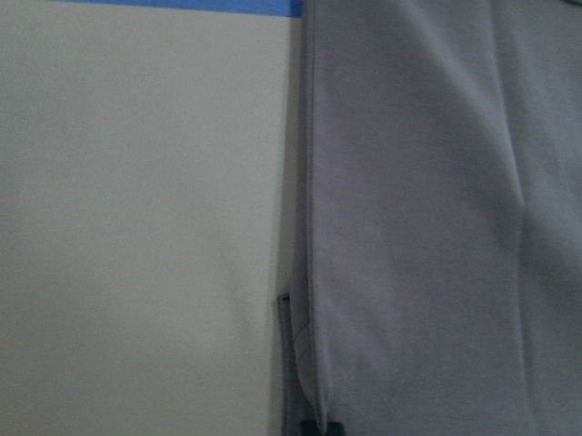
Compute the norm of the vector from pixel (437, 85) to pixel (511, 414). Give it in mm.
~158 millimetres
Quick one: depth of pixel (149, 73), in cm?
The depth is 19.1 centimetres.
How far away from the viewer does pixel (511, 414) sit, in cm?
The depth is 18.6 centimetres.
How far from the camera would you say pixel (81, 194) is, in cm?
I'd estimate 17.4 centimetres.
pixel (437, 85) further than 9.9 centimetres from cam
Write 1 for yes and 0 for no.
1
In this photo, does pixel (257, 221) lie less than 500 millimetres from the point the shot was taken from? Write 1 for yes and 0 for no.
1
